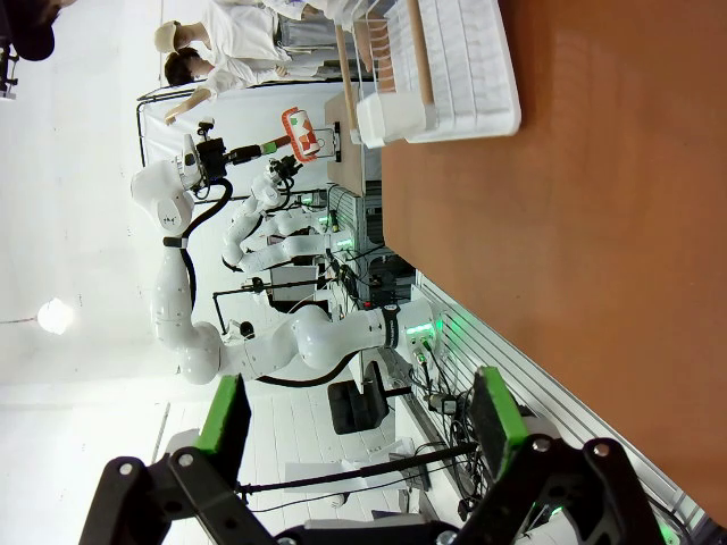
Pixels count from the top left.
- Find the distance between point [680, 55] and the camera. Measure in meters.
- 0.259 meters.
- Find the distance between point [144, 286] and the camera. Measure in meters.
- 3.752 meters.
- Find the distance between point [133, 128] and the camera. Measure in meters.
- 3.212 meters.
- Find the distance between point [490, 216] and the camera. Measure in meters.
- 0.676 meters.
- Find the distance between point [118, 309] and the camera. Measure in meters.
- 3.758 meters.
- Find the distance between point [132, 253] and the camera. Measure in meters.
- 3.609 meters.
